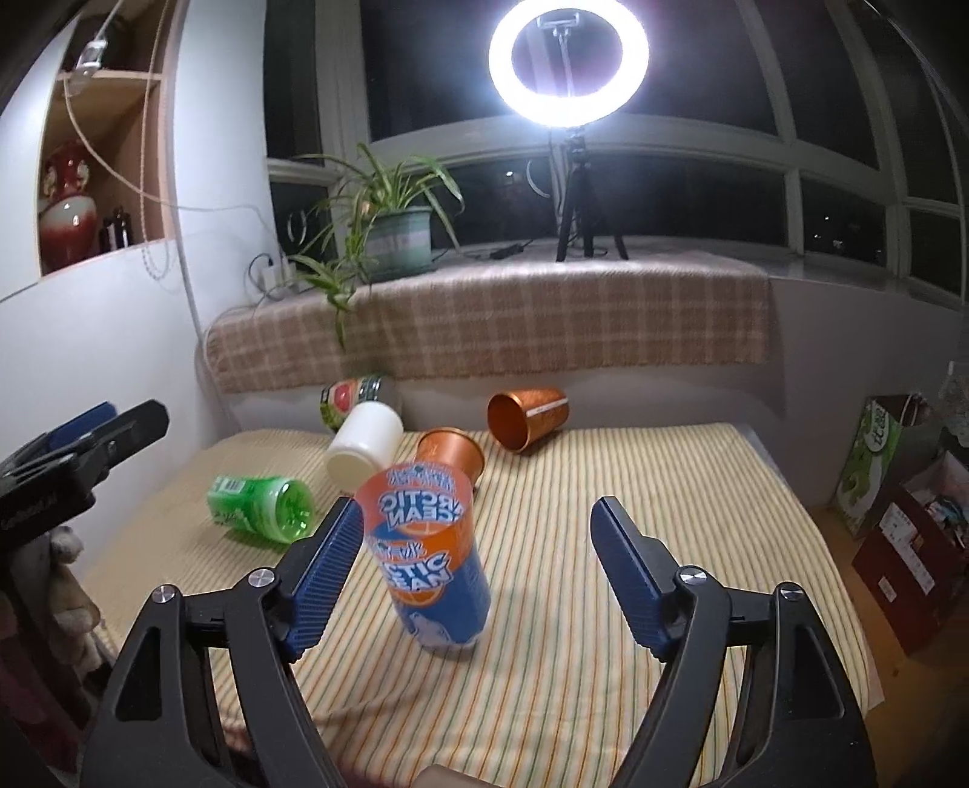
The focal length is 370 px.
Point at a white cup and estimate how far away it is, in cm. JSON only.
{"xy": [364, 444], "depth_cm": 36.8}
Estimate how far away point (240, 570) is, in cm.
28.8
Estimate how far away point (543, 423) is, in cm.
41.9
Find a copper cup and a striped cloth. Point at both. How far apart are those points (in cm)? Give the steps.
Copper cup: pixel (543, 408), depth ≈ 41.9 cm
Striped cloth: pixel (688, 307), depth ≈ 40.7 cm
Gap in the image plane ≈ 23.0 cm
Depth gap = 41.9 - 40.7 = 1.2 cm
Distance = √(gap in the image plane² + depth gap²) = √(23.0² + 1.2²) = 23.0 cm
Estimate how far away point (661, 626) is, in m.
0.06
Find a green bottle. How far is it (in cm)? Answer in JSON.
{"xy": [274, 507], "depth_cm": 29.3}
